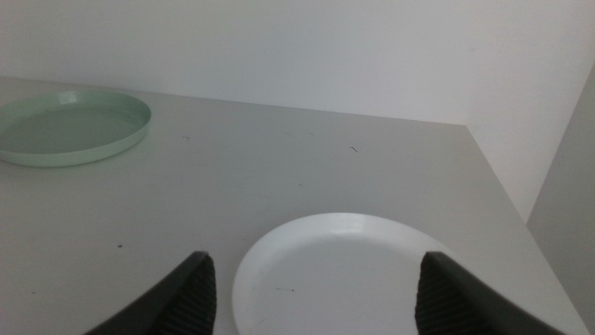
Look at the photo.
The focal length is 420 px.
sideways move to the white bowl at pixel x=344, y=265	Right: 1.3 in
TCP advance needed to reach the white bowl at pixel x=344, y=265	8.2 in
